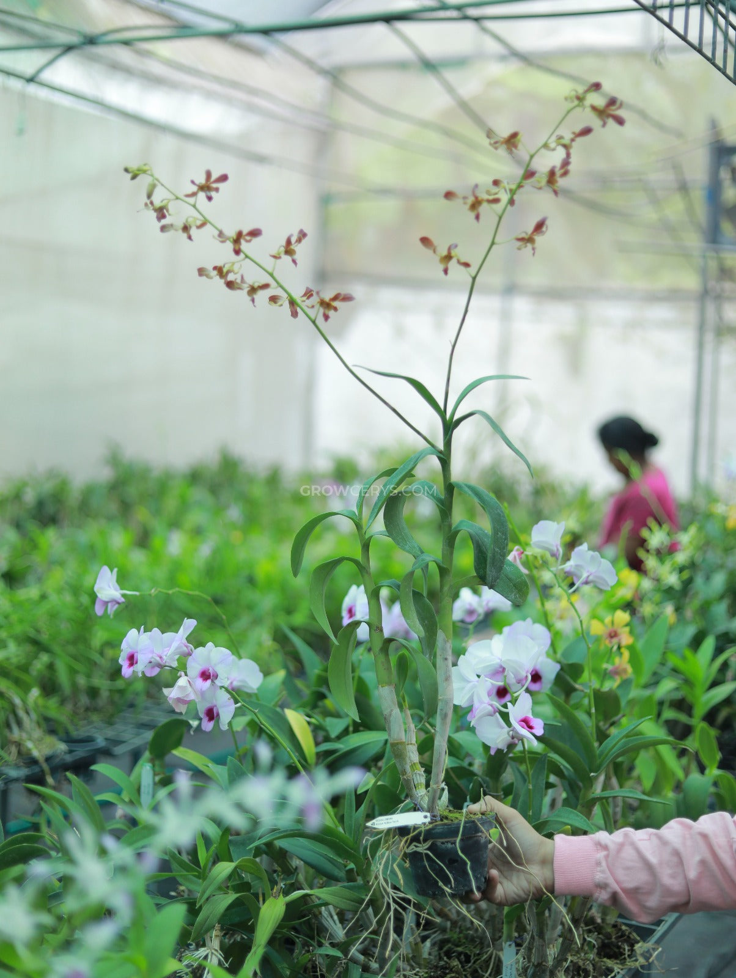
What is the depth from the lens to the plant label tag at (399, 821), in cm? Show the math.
Opposite edges: (367, 824), (431, 817)
Physical size across the line of sight ≈ 6.8 cm
Size in the image = √((431 − 367)² + (824 − 817)²) = 64 px
Focal length ≈ 890 px
Distance from the camera = focal length × physical size / size in the image = 890 × 6.8 / 64 = 94.6 cm
